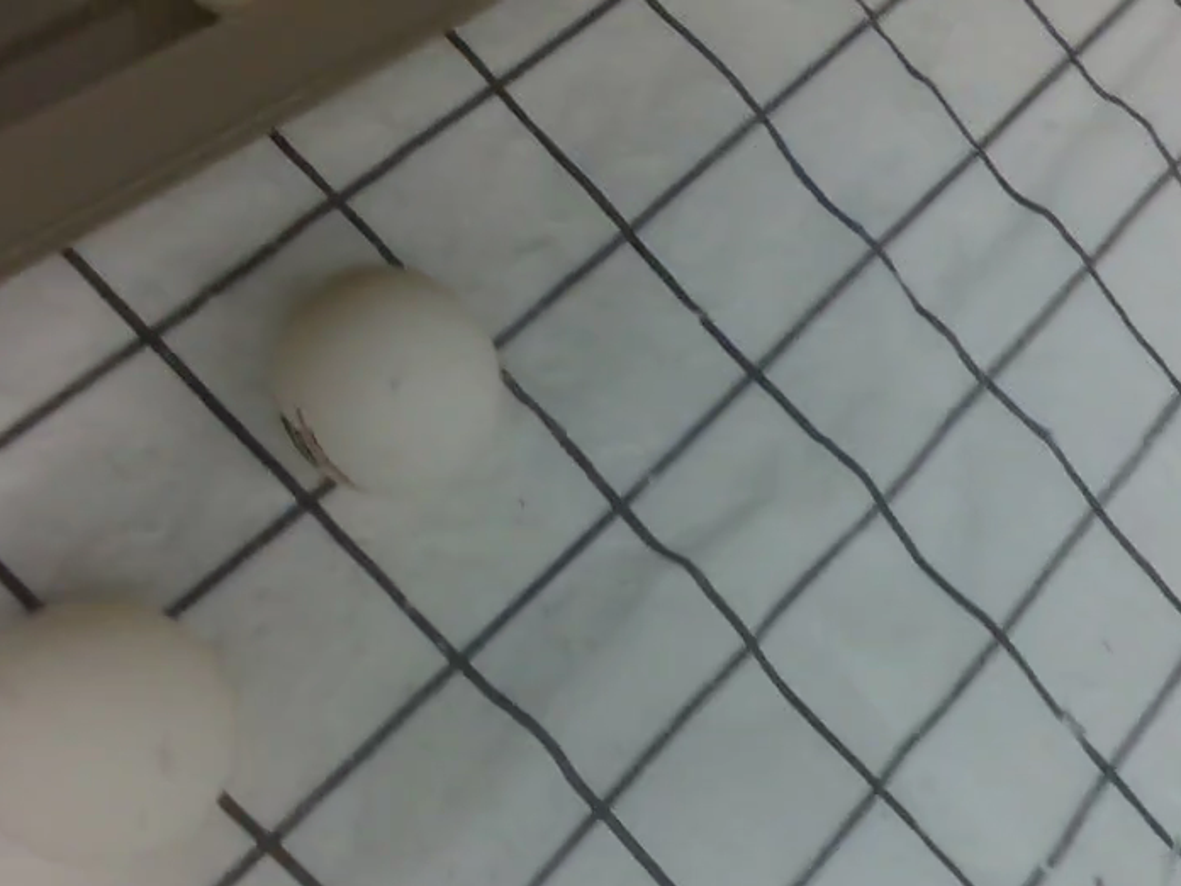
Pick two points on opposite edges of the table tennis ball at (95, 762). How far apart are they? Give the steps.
Actual size ~ 3.9 cm
Edges: (95, 605), (95, 861)
Size in pixels = 861 - 605 = 256 px
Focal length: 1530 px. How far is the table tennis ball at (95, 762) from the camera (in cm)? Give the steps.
Distance = focal length * actual size / size in pixels = 1530 * 3.9 / 256 = 23.3 cm
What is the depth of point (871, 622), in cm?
32.8
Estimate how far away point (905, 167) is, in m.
0.370
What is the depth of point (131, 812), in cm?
23.2
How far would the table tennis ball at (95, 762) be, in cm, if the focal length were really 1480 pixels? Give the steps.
Distance = focal length * actual size / size in pixels = 1480 * 3.9 / 256 = 22.5 cm
